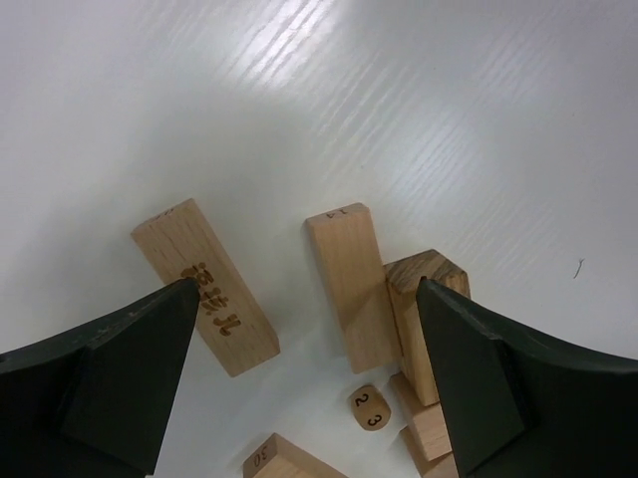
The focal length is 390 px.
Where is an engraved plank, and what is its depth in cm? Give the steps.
Pixel: (204, 287)
Edge pixels: (160, 213), (255, 367)
Size in pixels = sqrt((255 - 160)^2 + (367 - 213)^2) = 181 px
Physical size ≈ 7.5 cm
Distance = focal length * physical size / size in pixels = 390 * 7.5 / 181 = 16.2 cm
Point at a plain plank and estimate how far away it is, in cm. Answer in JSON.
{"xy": [349, 284], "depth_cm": 16.5}
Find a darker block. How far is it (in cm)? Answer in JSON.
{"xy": [424, 314], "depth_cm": 14.0}
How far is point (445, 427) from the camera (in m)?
0.179
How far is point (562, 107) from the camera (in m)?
0.173
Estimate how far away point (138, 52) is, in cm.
13.6
